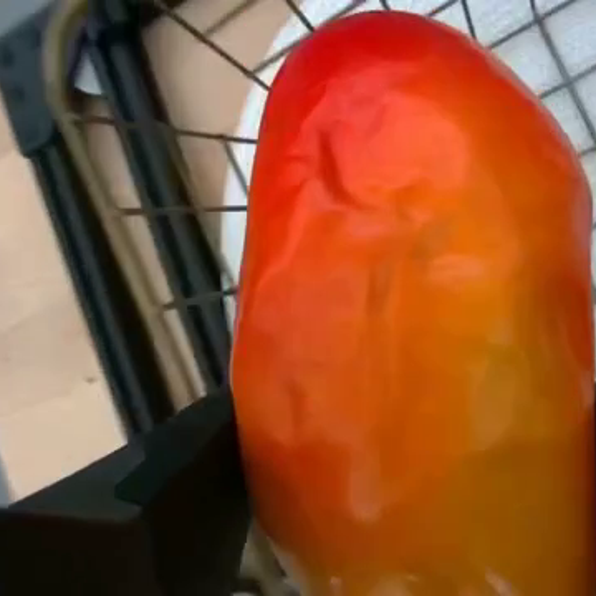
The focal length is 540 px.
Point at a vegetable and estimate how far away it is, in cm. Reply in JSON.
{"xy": [413, 366], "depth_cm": 7.0}
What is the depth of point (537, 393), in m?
0.07
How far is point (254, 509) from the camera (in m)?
0.08
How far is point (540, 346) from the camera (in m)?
0.07
